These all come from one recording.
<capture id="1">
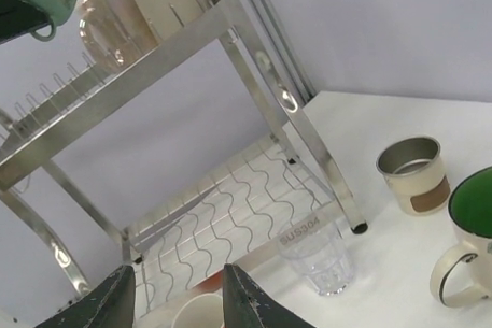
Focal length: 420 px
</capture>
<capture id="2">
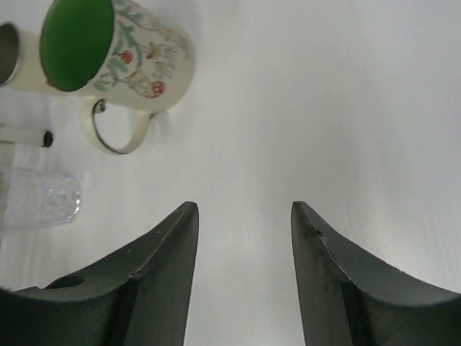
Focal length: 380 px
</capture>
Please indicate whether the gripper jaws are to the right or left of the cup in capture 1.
left
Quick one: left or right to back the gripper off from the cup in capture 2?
right
